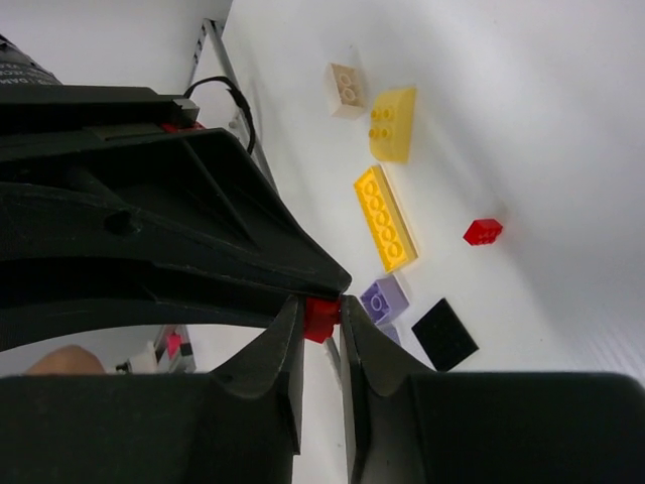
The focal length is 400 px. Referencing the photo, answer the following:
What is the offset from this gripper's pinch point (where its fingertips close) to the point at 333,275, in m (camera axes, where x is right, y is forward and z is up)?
(0.004, -0.003, 0.011)

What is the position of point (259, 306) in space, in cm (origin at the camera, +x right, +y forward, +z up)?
(-2.6, 14.8, -2.2)

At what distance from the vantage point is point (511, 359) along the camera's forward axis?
0.278 meters

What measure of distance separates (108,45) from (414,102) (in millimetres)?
641

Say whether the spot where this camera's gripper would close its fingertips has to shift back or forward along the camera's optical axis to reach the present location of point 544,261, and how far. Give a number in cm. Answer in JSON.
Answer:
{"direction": "forward", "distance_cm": 10.6}

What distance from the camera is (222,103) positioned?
2.123 ft

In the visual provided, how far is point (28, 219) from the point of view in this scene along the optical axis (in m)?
0.095

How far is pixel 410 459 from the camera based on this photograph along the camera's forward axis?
0.141 feet

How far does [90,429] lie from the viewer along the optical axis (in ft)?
0.101

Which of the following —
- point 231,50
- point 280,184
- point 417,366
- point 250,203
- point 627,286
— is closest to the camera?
point 417,366

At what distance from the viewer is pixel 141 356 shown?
43.57 inches

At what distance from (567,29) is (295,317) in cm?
24.4

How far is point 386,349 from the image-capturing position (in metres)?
0.091

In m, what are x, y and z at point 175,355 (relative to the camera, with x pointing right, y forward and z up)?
(-0.357, 0.916, -0.252)

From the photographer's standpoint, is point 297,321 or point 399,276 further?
point 399,276

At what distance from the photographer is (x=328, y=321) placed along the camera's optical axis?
14.6 cm

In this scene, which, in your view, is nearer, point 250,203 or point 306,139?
point 250,203

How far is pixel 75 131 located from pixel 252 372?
9.3 cm

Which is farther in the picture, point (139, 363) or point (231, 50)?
point (139, 363)

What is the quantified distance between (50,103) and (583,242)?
0.871 ft

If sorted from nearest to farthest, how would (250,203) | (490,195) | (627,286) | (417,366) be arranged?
(417,366) < (250,203) < (627,286) < (490,195)

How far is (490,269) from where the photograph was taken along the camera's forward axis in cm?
28.6

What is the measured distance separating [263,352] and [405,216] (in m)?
0.277

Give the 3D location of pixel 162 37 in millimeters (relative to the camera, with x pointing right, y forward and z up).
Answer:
(-308, 723, 385)

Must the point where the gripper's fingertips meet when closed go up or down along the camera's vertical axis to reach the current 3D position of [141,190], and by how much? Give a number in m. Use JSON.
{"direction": "up", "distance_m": 0.041}

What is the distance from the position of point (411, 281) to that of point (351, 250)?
0.286 ft

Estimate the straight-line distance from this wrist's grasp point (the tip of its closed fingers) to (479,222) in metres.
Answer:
0.164
